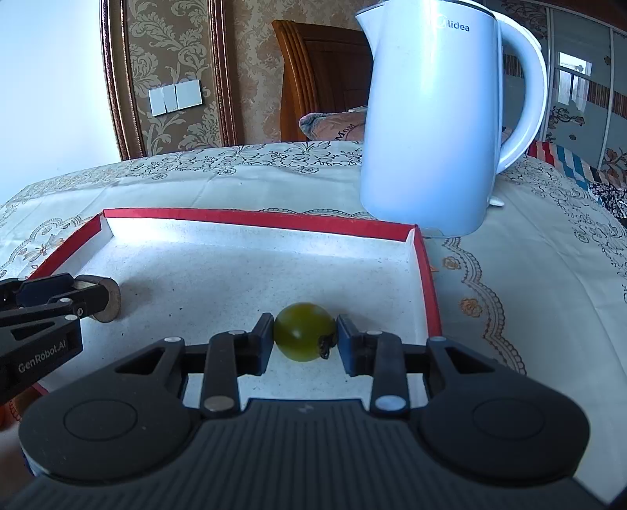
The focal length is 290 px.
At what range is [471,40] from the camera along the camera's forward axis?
166mm

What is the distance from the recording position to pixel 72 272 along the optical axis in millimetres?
224

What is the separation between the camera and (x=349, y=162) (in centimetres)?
42.3

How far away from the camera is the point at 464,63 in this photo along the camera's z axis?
181 millimetres

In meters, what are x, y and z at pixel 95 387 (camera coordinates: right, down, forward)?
(-0.051, 0.034, 0.051)

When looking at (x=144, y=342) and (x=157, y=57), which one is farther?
(x=157, y=57)

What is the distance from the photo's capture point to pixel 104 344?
0.545 ft

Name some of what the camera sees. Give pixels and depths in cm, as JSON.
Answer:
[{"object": "small green round fruit", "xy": [302, 332], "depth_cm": 12.7}]

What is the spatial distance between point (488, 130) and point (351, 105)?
1.064m

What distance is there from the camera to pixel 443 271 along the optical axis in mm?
219

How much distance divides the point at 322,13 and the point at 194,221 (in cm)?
128.1

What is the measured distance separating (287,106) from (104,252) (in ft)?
3.195

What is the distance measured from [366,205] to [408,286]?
5.13 inches

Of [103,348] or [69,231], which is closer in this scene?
[103,348]

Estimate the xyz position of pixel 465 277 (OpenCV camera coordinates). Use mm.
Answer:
(131, 24, 211)

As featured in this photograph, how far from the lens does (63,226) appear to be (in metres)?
0.313

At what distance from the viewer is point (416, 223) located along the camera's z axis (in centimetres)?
26.9

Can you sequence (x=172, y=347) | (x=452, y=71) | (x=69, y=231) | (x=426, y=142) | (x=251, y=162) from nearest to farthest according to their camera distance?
1. (x=172, y=347)
2. (x=452, y=71)
3. (x=426, y=142)
4. (x=69, y=231)
5. (x=251, y=162)
